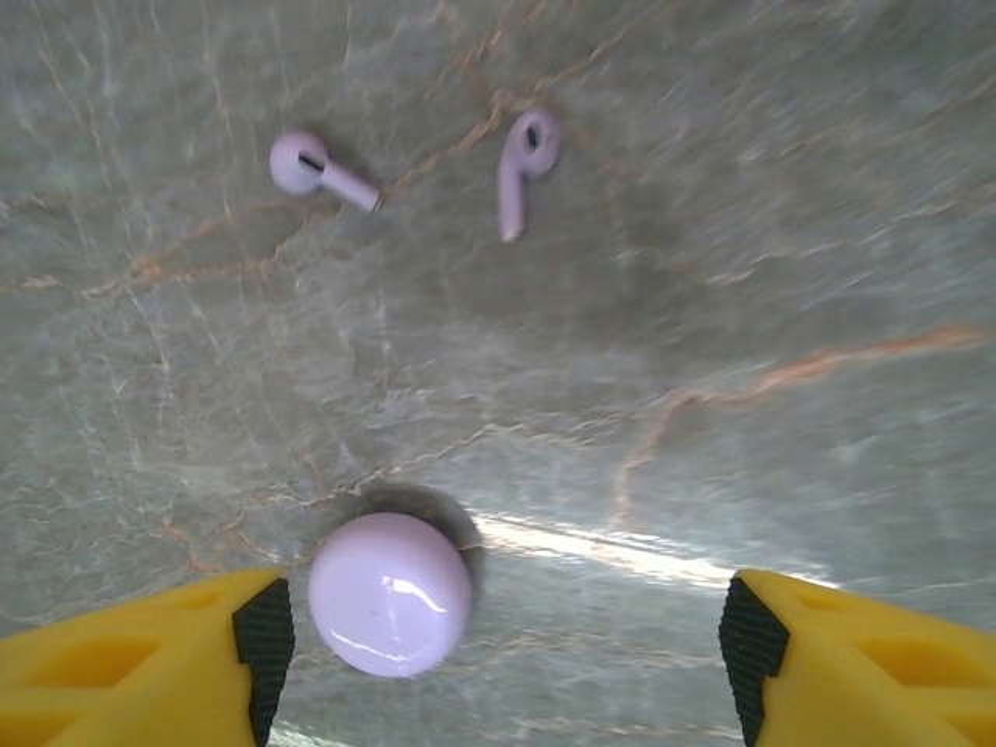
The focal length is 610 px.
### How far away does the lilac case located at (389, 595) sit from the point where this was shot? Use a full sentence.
The camera sees the lilac case located at (389, 595) at a depth of 17.4cm.

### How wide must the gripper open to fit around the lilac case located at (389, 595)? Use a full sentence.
The physical width of the lilac case located at (389, 595) comes out to 4.8cm.

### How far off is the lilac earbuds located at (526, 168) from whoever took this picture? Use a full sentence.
The distance between the lens and the lilac earbuds located at (526, 168) is 16.0cm.

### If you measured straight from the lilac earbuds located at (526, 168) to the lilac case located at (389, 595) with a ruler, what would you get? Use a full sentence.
The distance from the lilac earbuds located at (526, 168) to the lilac case located at (389, 595) is 12.4cm.

